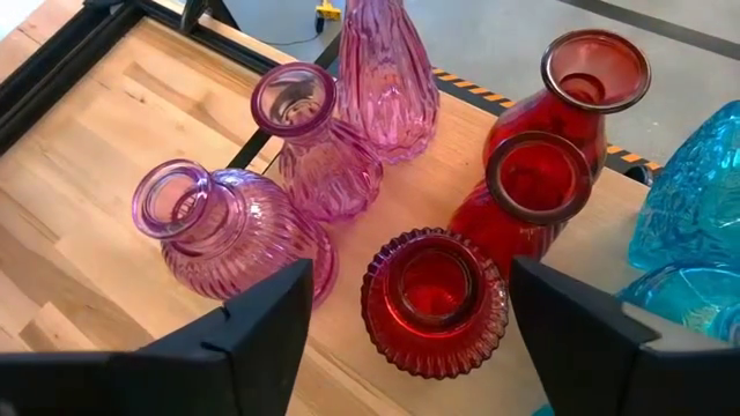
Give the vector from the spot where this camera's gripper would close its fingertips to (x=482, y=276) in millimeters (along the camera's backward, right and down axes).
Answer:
(-23, 27, 6)

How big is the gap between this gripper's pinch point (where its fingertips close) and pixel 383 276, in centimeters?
3.1

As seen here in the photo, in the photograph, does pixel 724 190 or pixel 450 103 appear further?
pixel 450 103

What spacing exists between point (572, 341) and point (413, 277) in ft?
0.22

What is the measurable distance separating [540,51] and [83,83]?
4.910 feet

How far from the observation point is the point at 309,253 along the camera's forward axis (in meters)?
0.19

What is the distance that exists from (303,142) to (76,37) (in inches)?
24.00

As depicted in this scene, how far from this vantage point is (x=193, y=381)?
0.156 feet

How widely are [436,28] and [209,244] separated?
166.9 cm

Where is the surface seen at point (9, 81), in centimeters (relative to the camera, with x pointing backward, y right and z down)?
(-52.8, -52.4, -18.0)

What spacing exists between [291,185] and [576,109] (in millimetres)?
142

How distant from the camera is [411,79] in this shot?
21.9cm

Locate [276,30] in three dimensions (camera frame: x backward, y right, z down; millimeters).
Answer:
(-1685, -457, -803)

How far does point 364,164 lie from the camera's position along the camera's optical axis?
207mm

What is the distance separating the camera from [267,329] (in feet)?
0.23

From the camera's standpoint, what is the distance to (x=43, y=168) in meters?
0.49

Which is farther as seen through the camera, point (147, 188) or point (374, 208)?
point (374, 208)

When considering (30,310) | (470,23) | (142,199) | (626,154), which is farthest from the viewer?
(470,23)

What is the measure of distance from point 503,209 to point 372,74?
0.11 metres

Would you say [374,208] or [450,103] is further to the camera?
[450,103]

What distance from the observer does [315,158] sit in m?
0.19

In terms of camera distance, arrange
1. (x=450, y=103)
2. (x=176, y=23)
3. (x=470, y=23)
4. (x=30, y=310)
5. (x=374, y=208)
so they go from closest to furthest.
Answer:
(x=374, y=208)
(x=450, y=103)
(x=30, y=310)
(x=176, y=23)
(x=470, y=23)

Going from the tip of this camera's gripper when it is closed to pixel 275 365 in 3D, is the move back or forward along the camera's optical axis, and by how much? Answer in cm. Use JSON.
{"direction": "back", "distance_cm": 3.4}

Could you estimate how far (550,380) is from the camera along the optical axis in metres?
0.08

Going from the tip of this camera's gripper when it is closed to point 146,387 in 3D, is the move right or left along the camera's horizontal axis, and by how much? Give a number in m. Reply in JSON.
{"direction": "left", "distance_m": 0.035}

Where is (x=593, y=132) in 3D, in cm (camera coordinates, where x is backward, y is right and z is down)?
(-17.8, 10.3, -3.6)

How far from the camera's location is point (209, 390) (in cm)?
5.1
